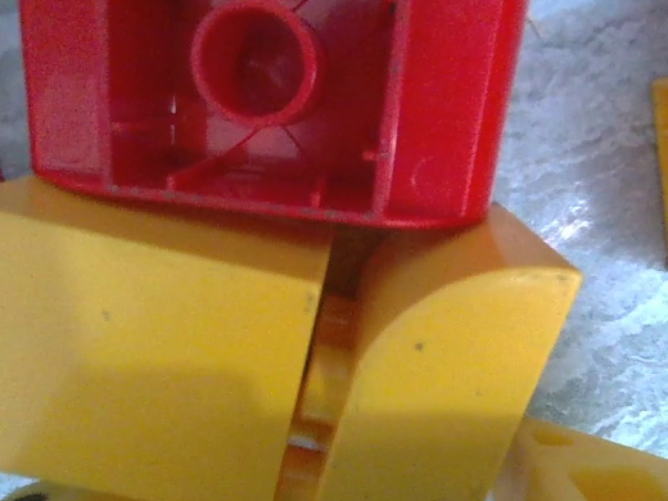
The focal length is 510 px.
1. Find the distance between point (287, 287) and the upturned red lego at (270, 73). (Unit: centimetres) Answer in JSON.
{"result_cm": 3}
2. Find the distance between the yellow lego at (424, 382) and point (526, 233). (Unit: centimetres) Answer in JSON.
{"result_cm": 2}
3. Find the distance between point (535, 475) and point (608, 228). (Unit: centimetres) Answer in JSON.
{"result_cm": 4}
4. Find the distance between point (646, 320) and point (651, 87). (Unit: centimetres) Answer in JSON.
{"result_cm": 4}
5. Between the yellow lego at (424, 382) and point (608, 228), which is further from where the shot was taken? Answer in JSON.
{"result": "point (608, 228)"}
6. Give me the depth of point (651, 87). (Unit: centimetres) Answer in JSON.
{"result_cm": 7}
